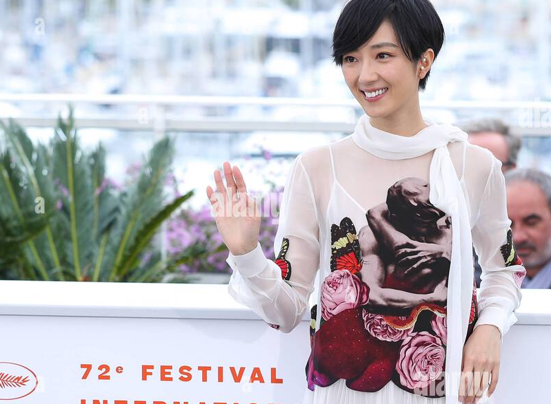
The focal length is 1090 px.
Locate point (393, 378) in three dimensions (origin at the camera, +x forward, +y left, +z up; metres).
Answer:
(2.21, -0.24, -0.36)

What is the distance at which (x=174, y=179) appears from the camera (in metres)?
6.13

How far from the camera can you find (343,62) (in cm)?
224

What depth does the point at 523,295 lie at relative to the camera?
2.92 meters

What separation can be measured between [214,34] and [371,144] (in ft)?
53.4

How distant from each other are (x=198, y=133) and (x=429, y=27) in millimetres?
4129

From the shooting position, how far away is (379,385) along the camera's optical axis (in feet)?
7.23

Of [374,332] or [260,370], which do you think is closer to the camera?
[374,332]

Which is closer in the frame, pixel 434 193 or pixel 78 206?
pixel 434 193

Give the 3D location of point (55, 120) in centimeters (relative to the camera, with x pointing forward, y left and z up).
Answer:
(619, 126, 47)

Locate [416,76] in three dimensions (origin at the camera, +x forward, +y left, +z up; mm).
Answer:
(2233, -288, 257)

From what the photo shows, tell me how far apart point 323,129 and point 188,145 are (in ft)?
2.59

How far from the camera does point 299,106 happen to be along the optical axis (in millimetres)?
6172

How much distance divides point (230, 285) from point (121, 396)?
24.3 inches

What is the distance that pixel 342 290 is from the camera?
2.23 meters

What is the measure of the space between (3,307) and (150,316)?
37 centimetres

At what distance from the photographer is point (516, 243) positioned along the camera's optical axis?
12.2 ft

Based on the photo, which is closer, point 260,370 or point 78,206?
point 260,370

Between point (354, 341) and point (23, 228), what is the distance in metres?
3.04

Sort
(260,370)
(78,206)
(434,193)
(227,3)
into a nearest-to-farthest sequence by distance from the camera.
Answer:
(434,193) → (260,370) → (78,206) → (227,3)

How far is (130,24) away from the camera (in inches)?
774

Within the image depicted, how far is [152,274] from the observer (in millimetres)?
5527

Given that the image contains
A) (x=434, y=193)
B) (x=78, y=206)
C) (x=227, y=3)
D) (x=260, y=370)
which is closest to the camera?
(x=434, y=193)
